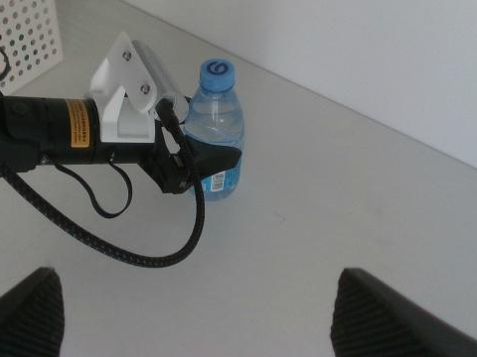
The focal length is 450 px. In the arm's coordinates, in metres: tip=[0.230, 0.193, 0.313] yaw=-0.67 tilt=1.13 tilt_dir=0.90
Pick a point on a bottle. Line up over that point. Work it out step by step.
Bottle: pixel (219, 110)
Spot straight below the gripper: below the picture
Offset right in the picture ≈ 0.032 m
Offset up in the picture ≈ 0.280 m
Picture right, in the arm's axes = (cos(yaw), sin(yaw)) = (cos(-0.67), sin(-0.67)) = (0.784, -0.621)
Picture up, in the arm's axes = (-sin(yaw), cos(yaw)) = (0.621, 0.784)
Move = offset right × picture right + offset up × picture up = 0.032 × (0.784, -0.621) + 0.280 × (0.621, 0.784) = (0.199, 0.200) m
Target = tip + move = (0.230, 0.193) + (0.199, 0.200) = (0.429, 0.393) m
Distance to move = √(0.199² + 0.200²) = 0.282 m
Already lined up (within 0.02 m)? 0.282 ≥ 0.02, so no
